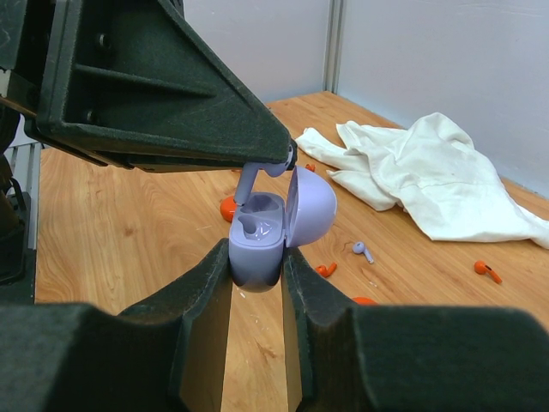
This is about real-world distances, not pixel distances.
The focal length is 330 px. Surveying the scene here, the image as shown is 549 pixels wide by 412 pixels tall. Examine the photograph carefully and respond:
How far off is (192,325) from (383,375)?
0.142 ft

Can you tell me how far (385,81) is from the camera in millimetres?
780

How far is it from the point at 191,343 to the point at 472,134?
71.0cm

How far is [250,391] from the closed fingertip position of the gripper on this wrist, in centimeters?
20.8

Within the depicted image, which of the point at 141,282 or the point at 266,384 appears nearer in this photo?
the point at 266,384

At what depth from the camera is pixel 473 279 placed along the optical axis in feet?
1.29

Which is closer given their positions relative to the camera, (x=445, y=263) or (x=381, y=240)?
(x=445, y=263)

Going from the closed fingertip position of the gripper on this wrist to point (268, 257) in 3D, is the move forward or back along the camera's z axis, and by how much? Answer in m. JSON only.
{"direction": "back", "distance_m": 0.028}

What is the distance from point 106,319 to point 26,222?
54.4 centimetres

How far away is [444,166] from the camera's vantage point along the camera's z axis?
514mm

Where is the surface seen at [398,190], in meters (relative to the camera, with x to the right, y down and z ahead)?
(0.182, -0.020, 0.480)

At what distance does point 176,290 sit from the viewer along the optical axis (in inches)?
3.51

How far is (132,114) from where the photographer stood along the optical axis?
124 mm

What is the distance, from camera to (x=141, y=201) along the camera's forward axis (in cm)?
52.4

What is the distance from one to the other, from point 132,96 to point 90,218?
0.43 meters

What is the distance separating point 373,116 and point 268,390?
0.66 m

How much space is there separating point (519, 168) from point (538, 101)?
0.11 metres

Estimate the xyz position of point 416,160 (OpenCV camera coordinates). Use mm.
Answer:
(224, -68, 516)

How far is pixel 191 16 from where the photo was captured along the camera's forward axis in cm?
69.7

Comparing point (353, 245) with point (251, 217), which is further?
point (353, 245)

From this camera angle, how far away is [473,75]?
59.6 cm

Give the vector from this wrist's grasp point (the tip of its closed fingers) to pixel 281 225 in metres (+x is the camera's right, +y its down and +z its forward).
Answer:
(0.010, -0.011, -0.018)

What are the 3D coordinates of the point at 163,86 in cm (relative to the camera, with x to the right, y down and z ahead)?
(-3.9, -4.3, 12.1)

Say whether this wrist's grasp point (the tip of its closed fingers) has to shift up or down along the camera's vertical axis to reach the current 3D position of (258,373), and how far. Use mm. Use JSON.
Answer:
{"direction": "down", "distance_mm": 138}

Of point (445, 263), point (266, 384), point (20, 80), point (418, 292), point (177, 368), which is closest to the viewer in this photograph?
point (177, 368)

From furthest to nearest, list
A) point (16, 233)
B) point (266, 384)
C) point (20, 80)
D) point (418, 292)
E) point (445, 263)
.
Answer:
point (16, 233) > point (445, 263) > point (418, 292) > point (266, 384) > point (20, 80)

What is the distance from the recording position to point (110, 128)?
12.3 cm
